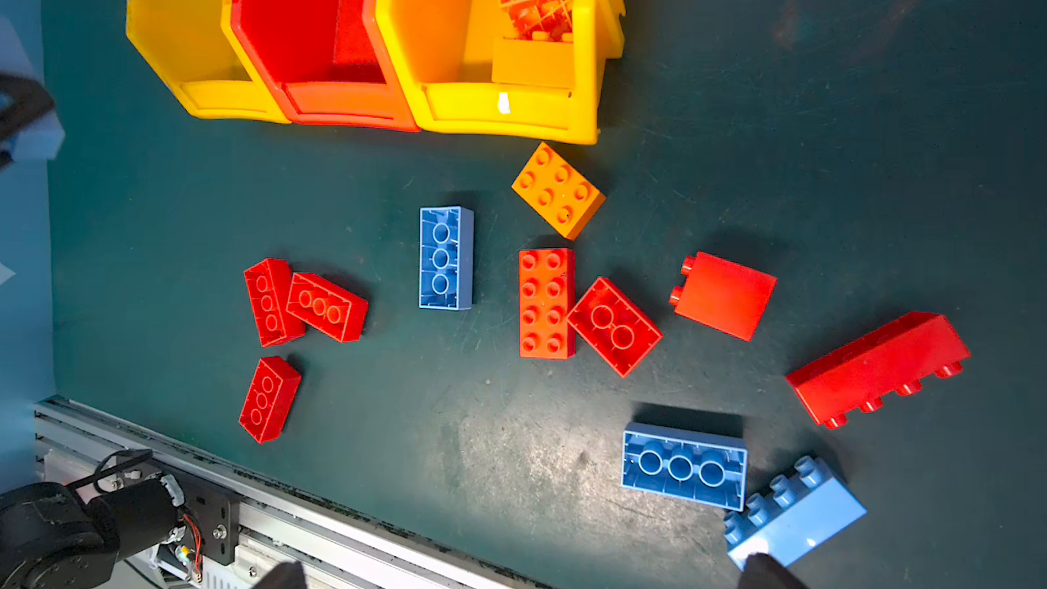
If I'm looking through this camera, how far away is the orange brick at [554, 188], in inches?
roughly 10.5 inches
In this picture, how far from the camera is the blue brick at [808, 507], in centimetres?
roughly 21.1 centimetres
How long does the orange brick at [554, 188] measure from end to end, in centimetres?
roughly 5.1 centimetres
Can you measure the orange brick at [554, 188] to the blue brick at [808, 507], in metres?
roughly 0.205 metres
